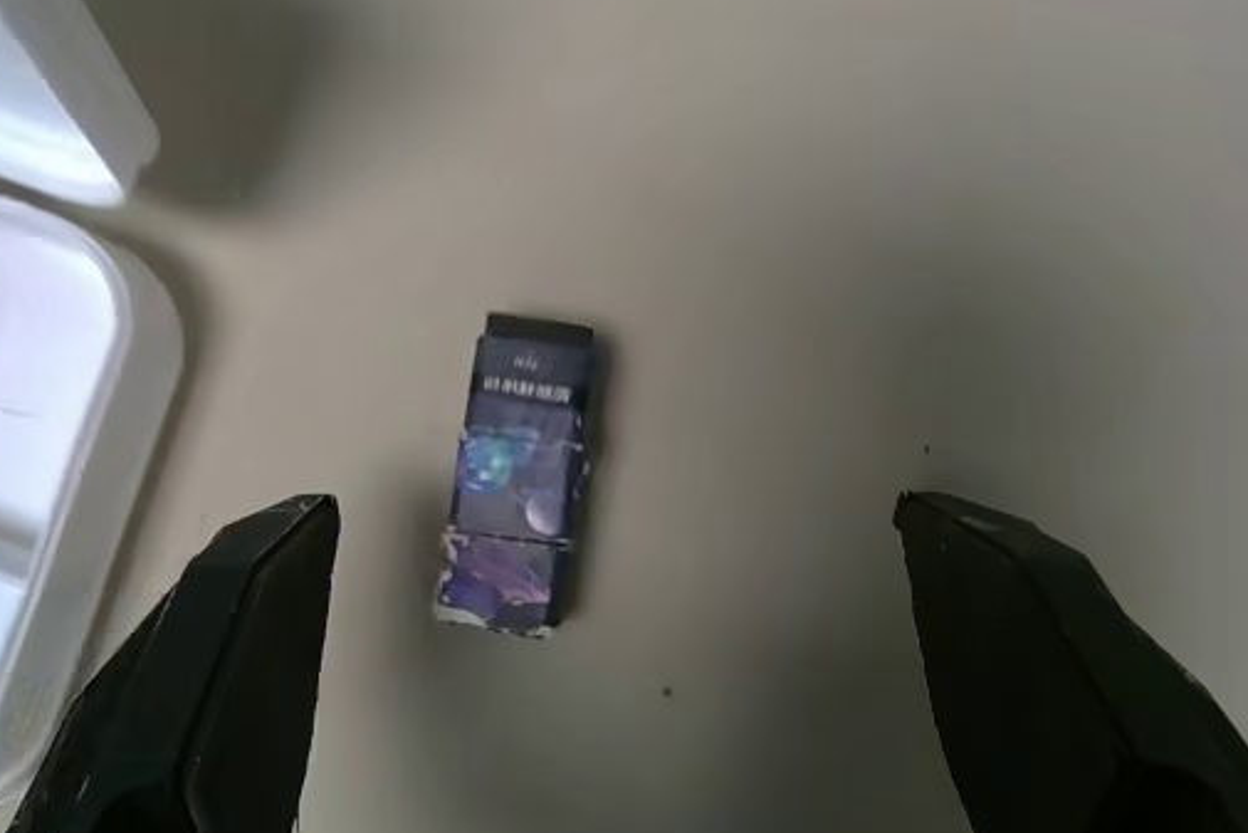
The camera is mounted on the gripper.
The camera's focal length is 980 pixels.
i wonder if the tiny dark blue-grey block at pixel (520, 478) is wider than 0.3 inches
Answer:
Yes.
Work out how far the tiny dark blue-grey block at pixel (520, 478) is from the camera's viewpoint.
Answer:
The z-distance from the camera to the tiny dark blue-grey block at pixel (520, 478) is 13.1 centimetres.
